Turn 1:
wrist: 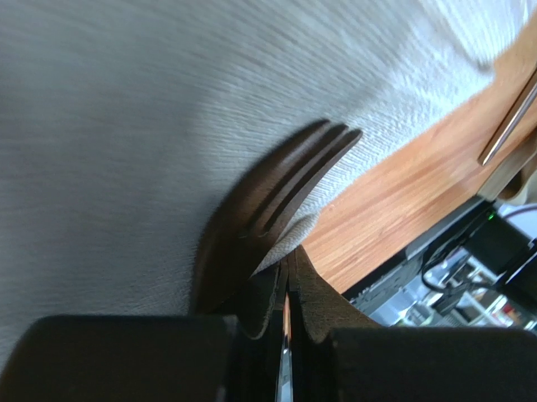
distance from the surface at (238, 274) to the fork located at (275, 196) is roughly 30 millimetres
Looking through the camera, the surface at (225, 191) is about 104 millimetres away.
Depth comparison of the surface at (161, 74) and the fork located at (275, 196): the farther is the fork located at (275, 196).
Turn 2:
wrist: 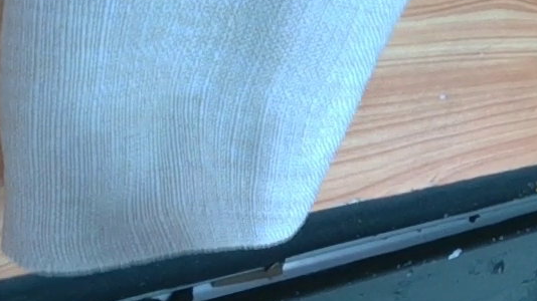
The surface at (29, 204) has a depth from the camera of 141 millimetres.
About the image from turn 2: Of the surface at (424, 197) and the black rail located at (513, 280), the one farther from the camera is the black rail located at (513, 280).
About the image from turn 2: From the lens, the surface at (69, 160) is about 137 millimetres away.
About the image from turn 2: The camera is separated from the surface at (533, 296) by 340 millimetres.
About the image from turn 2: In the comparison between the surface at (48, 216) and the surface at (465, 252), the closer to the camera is the surface at (48, 216).
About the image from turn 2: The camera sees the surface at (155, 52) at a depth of 135 millimetres.
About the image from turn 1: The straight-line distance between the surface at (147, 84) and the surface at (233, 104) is 21 millimetres.
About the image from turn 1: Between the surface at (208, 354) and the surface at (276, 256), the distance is 90 millimetres.
